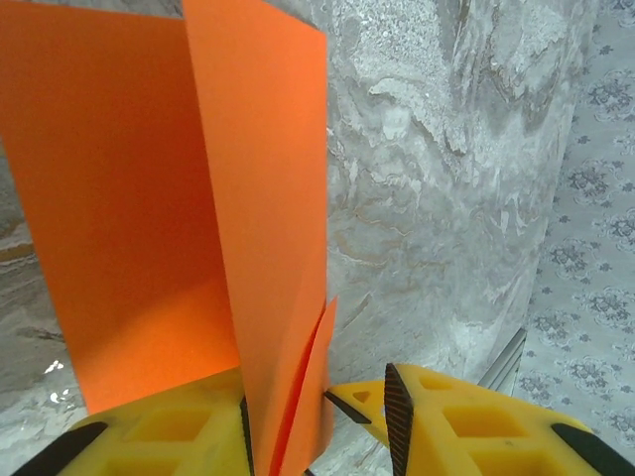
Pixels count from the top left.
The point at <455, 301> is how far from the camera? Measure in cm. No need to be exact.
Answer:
31 cm, roughly.
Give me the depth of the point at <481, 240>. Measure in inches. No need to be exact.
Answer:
It's about 13 in away.
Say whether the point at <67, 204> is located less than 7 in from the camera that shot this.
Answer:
Yes
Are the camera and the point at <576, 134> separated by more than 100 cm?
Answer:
No
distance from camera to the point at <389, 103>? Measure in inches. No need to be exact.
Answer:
7 in, roughly.
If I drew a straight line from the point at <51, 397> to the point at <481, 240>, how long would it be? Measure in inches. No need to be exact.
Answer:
About 12 in.
